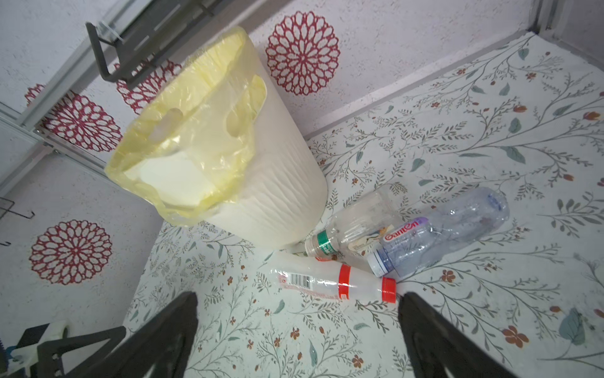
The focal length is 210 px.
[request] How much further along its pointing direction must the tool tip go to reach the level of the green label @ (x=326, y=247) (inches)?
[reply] 8.3
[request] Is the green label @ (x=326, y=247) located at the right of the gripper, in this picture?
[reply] Yep.
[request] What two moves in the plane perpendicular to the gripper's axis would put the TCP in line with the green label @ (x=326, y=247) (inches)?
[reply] 1.8 right and 6.3 down
